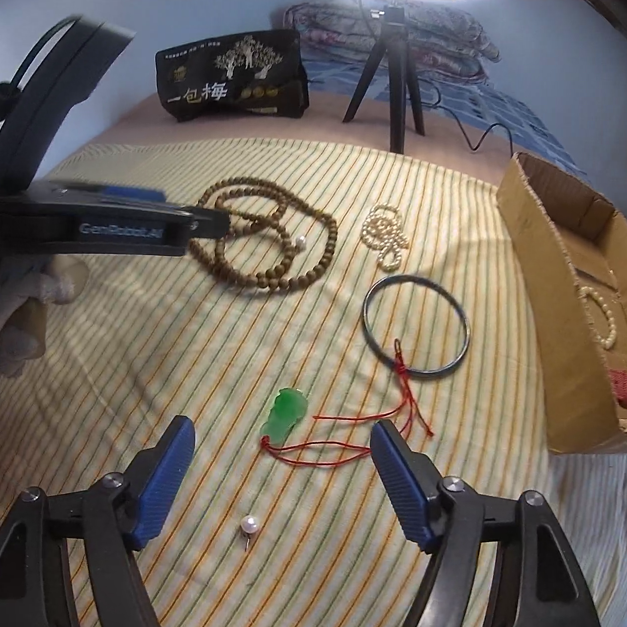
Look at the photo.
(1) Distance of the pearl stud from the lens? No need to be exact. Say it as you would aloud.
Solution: twelve centimetres
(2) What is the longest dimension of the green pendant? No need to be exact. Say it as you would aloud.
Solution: three centimetres
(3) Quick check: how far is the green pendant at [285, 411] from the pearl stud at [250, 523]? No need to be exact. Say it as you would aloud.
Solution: six centimetres
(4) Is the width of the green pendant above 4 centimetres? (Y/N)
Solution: N
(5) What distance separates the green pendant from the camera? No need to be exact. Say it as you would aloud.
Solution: fifteen centimetres
